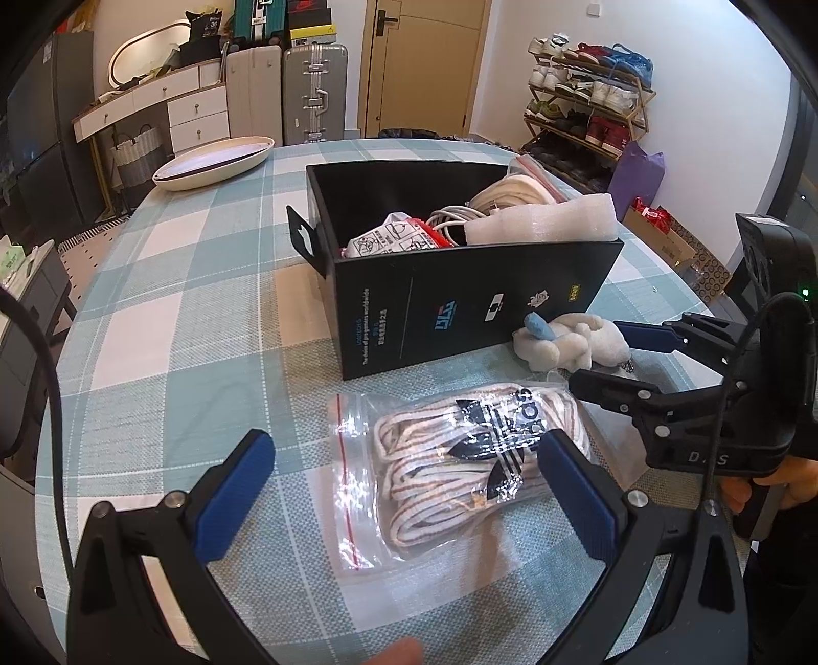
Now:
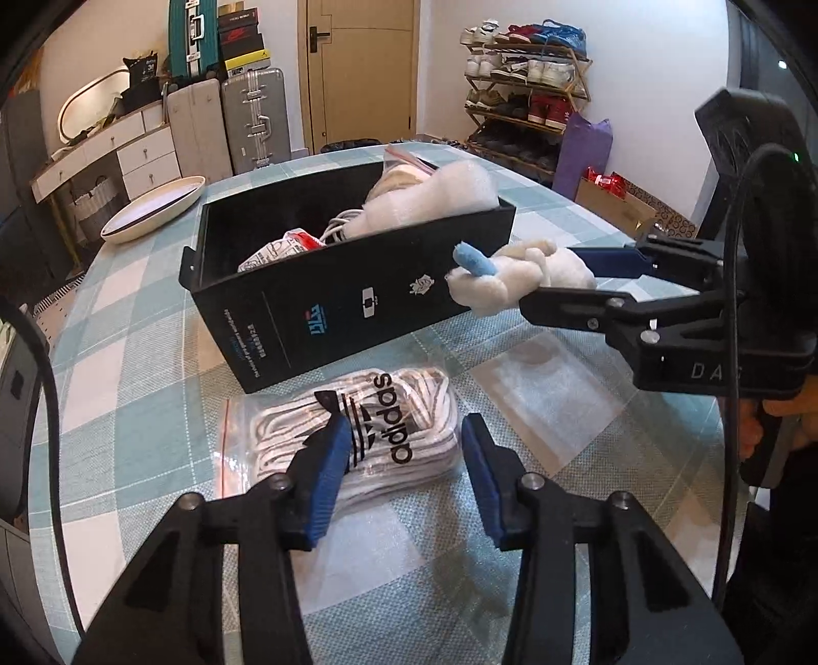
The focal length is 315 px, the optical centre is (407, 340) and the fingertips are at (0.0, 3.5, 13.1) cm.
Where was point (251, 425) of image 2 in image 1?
[376, 429]
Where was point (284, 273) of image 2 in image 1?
[433, 264]
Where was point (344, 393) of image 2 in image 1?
[488, 404]
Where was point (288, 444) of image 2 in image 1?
[429, 456]
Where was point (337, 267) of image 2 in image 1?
[479, 268]
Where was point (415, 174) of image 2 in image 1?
[535, 188]
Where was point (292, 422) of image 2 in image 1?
[431, 430]
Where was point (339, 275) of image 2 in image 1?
[478, 276]
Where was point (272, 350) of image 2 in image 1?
[392, 338]
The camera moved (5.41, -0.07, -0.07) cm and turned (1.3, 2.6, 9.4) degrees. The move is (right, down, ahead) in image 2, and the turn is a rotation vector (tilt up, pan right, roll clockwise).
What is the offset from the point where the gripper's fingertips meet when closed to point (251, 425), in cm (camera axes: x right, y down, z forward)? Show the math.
Same point in image 1: (376, 429)
Lens distortion: too large to triangulate
Depth by eye ≈ 13.4 cm
Right of the camera ≈ -7.5 cm
Down from the camera ≈ 4.1 cm
Offset = (right, down, depth) − fingertips = (-7.5, 4.1, 13.4) − (0.0, 3.5, 13.1) = (-7.5, 0.6, 0.3) cm
Would the fingertips close on that exact spot? no
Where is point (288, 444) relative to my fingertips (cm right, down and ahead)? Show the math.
Same point in image 1: (429, 456)
Lens distortion: too large to triangulate
Depth by eye ≈ 12.3 cm
Right of the camera ≈ -5.1 cm
Down from the camera ≈ 4.5 cm
Offset = (right, down, depth) − fingertips = (-5.1, 4.5, 12.3) − (0.0, 3.5, 13.1) = (-5.1, 1.0, -0.8) cm
Would the fingertips close on that exact spot? no
